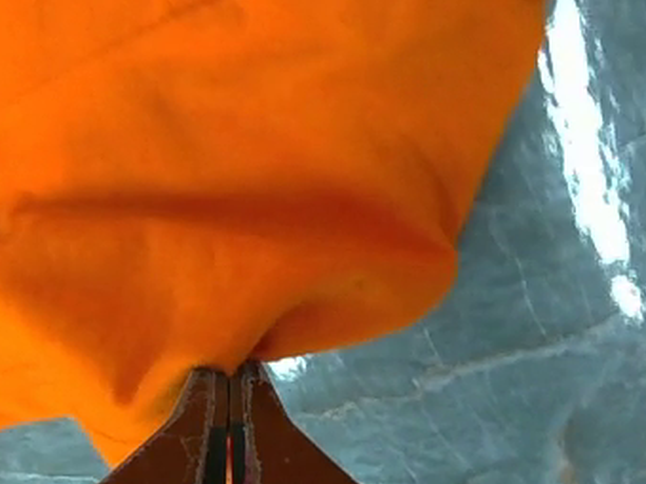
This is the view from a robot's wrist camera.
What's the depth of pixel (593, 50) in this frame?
The image puts pixel (593, 50) at a depth of 155 millimeters.
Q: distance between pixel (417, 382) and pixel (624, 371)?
Pixel (624, 371) lies at a distance from pixel (417, 382) of about 47 millimeters.
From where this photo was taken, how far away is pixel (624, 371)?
Pixel (624, 371) is at a depth of 179 millimeters.
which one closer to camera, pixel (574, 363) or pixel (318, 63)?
Of pixel (574, 363) and pixel (318, 63), the lower depth value goes to pixel (318, 63).
